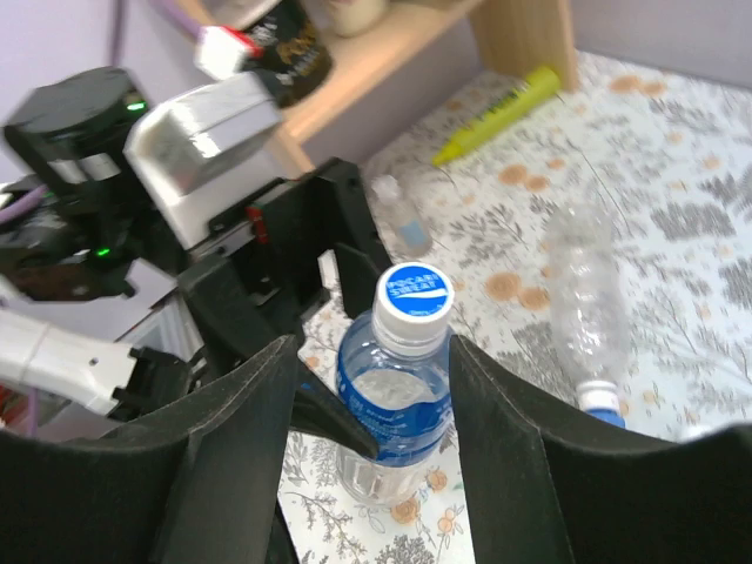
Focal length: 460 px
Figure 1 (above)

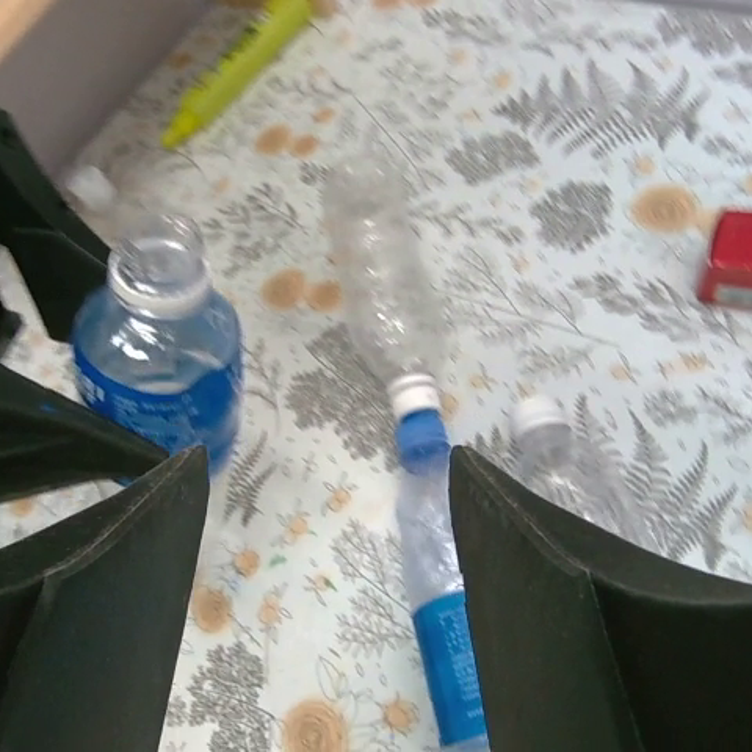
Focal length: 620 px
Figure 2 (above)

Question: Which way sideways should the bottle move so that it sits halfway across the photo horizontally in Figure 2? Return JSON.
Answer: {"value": "right"}

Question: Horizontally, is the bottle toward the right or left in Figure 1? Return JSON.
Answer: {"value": "right"}

